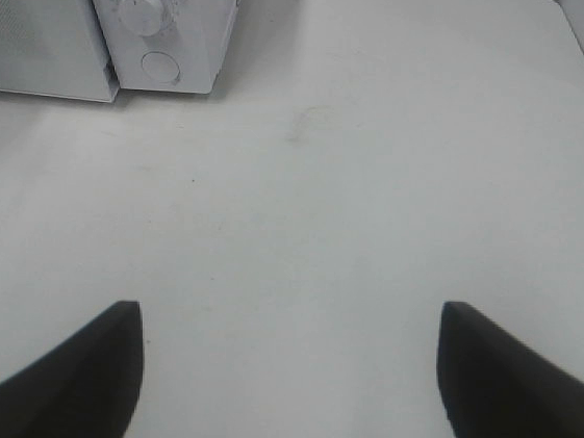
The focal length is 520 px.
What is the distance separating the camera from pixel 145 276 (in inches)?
15.75

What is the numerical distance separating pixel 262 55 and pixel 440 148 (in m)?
0.229

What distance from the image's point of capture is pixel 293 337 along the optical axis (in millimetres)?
368

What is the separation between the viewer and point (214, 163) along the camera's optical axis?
477mm

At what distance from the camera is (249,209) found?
1.447 ft

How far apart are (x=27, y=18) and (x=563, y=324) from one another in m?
0.508

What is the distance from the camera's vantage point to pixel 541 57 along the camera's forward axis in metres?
0.578

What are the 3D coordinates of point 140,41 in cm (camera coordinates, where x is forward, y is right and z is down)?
(47.3, -13.9, -16.3)

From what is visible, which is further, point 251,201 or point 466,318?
point 251,201

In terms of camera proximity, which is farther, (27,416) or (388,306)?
(388,306)

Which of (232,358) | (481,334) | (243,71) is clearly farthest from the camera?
(243,71)

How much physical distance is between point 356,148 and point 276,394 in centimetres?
24.4

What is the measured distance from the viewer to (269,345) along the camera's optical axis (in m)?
0.364

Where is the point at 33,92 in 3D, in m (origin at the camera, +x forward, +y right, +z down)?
(0.536, -0.266, -0.131)

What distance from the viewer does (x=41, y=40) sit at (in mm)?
482

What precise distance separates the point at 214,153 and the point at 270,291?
160mm

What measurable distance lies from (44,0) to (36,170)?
0.485 ft

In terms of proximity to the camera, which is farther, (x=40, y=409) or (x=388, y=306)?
(x=388, y=306)

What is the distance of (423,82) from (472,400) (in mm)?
494

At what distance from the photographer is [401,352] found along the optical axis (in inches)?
14.22

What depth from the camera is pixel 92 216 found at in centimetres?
43.6

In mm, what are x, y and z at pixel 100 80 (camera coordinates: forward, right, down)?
(513, -190, -137)

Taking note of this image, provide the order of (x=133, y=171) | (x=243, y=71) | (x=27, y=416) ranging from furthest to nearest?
(x=243, y=71), (x=133, y=171), (x=27, y=416)
